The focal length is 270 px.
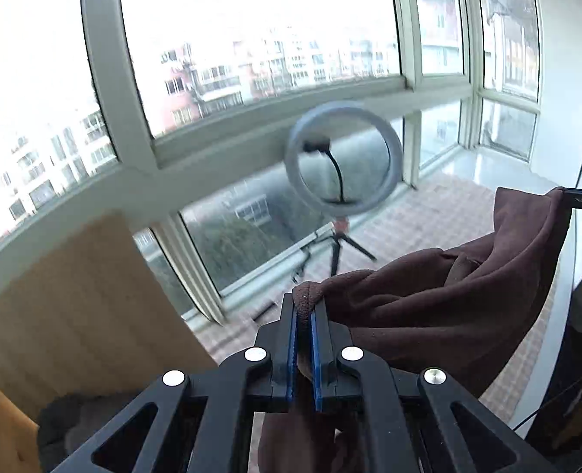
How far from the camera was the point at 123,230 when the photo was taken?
0.42m

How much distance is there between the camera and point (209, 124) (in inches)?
19.68

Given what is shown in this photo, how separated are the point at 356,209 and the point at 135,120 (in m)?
0.51

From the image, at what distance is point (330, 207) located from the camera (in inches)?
23.38

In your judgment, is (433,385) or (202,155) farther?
(202,155)

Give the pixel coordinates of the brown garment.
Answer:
[447, 310]

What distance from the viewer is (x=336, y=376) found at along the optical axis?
0.236ft

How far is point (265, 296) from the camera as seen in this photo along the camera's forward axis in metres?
0.75

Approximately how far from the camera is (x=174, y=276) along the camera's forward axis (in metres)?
0.63

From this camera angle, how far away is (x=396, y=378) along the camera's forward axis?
0.07 meters

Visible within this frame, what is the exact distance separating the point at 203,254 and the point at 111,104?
44.9 centimetres

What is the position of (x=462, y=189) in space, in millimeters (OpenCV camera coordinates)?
(767, -210, 1011)

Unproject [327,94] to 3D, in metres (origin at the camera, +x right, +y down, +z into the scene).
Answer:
(0.093, -0.374, 0.628)

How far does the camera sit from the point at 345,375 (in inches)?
2.84

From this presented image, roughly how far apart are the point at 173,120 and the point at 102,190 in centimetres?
20.1

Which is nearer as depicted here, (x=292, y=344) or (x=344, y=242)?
(x=292, y=344)

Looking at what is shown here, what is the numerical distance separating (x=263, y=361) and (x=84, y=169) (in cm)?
54.0

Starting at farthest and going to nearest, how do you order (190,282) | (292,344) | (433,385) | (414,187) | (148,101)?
(414,187), (190,282), (148,101), (292,344), (433,385)

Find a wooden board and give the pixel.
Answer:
(70, 306)
